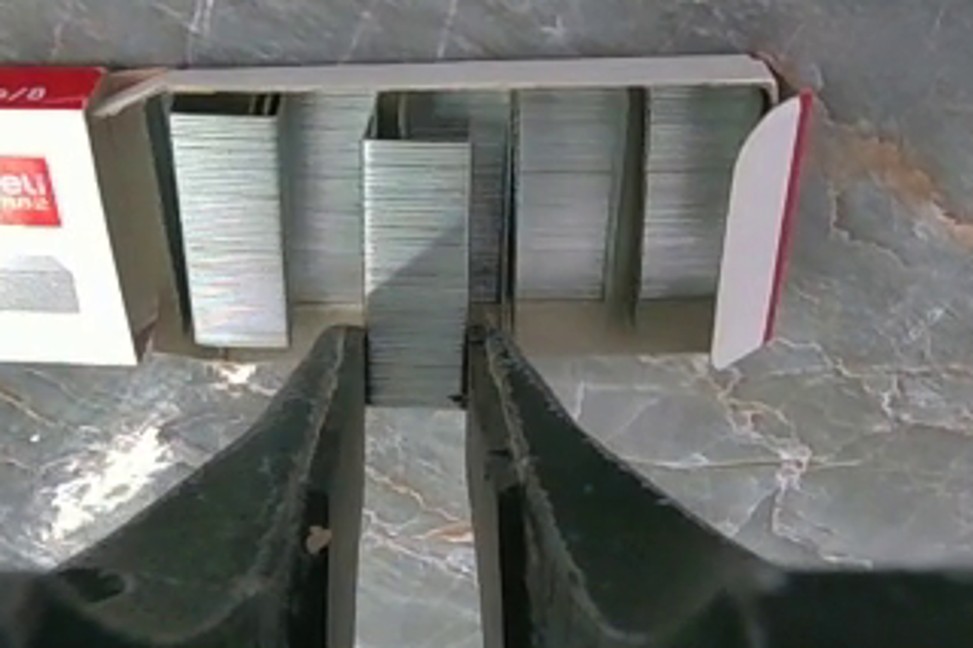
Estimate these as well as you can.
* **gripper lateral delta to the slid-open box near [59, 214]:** 4 centimeters left
